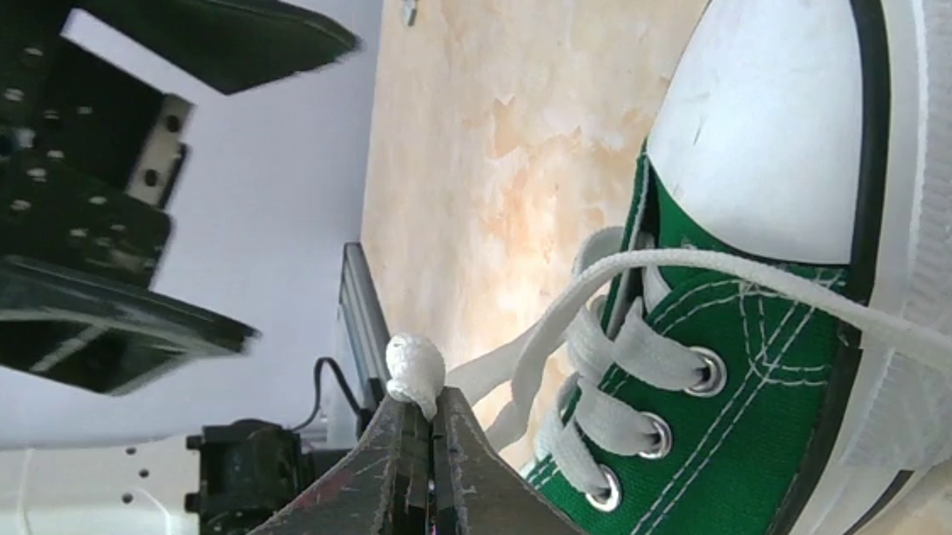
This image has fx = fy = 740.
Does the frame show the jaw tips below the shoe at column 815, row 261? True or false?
True
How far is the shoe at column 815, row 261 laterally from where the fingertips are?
Right by 63 millimetres
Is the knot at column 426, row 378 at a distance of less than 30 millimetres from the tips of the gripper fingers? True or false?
True
